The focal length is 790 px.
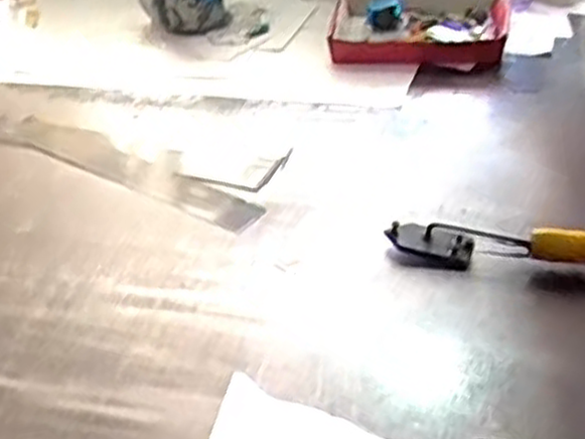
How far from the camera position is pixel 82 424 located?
2.616 ft

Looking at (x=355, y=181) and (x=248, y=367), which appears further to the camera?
(x=355, y=181)

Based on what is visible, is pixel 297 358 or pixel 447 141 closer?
pixel 297 358

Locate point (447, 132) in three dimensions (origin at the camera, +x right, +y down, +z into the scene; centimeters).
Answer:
(24.2, -13.5, 124.6)

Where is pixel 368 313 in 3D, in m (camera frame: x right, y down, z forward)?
(0.087, 0.109, 0.911)

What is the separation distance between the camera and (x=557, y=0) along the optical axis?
1.682 meters

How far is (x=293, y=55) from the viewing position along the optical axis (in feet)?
4.869

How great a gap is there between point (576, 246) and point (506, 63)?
59.9 centimetres

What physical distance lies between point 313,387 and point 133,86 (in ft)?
3.083

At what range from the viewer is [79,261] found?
1.028 metres

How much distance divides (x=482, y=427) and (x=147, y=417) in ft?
1.118

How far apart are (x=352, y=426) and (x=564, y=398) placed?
0.242 metres

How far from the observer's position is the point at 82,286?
3.292 ft

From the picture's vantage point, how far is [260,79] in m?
1.436

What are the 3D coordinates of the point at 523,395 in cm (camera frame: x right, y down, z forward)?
(24.5, 18.7, 83.8)

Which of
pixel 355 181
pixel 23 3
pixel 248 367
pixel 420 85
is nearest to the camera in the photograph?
pixel 248 367

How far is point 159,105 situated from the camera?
1.361 m

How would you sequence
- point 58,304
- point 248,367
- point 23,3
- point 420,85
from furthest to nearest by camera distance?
point 23,3, point 420,85, point 58,304, point 248,367

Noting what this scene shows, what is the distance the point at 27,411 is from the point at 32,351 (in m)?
0.092

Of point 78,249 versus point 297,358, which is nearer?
point 297,358

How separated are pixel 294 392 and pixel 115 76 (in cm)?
98.4

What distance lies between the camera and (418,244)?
1.003 m

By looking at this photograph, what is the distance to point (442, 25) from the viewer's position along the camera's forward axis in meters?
1.531
